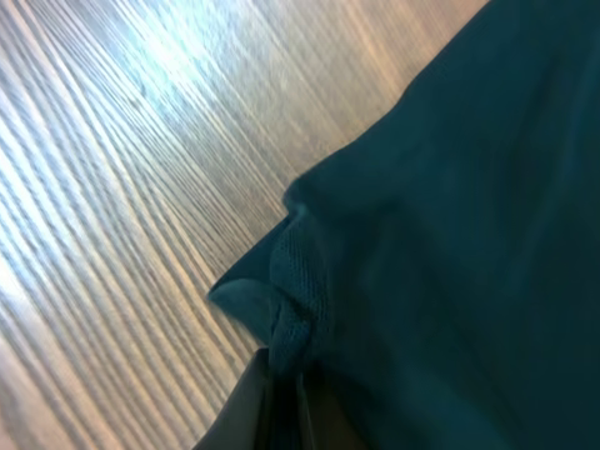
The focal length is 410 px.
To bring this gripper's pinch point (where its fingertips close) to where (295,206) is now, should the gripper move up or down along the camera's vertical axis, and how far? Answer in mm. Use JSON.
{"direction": "up", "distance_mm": 43}

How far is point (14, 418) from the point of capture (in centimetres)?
18.6

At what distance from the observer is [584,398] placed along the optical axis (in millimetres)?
219

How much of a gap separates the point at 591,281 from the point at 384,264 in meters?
0.115

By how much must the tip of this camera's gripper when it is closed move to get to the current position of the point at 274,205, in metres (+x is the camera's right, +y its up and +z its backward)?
(-0.009, 0.044, -0.107)

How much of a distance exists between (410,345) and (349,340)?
0.032m

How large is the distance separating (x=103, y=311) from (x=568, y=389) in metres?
0.243

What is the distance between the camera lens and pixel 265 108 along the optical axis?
0.652 feet

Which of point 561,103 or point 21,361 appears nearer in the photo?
point 21,361

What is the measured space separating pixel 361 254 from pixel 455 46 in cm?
11.9

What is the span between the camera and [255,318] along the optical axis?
20.1 centimetres

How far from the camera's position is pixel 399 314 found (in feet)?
0.656

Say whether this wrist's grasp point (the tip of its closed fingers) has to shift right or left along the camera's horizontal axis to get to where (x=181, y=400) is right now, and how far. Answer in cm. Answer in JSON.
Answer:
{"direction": "left", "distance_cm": 5.5}

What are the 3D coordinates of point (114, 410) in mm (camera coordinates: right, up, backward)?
(-91, -91, -194)

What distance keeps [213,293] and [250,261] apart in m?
0.024

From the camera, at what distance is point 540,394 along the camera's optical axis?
215mm

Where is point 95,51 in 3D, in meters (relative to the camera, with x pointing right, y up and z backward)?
(-0.094, 0.080, -0.184)

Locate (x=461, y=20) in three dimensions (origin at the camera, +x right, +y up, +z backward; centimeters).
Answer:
(8.5, 10.7, -21.4)

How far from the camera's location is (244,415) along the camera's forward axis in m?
0.063

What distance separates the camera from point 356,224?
19.7cm

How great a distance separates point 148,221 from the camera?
7.56 inches

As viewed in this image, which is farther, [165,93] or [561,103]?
[561,103]

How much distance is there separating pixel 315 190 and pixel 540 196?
117 millimetres

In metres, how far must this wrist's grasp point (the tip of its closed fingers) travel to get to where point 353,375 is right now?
0.116
